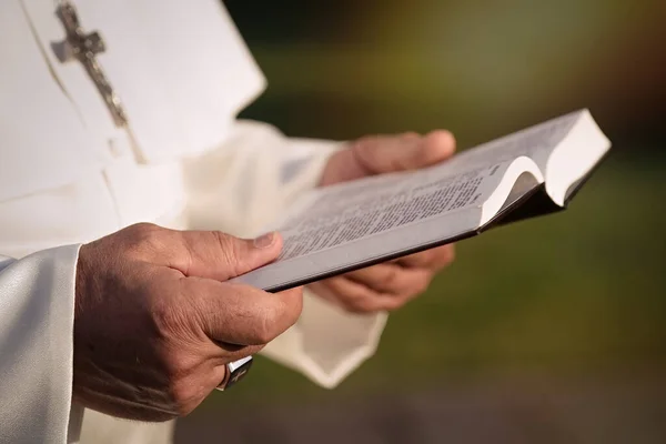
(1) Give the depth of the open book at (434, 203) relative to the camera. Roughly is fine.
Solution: About 0.59 m
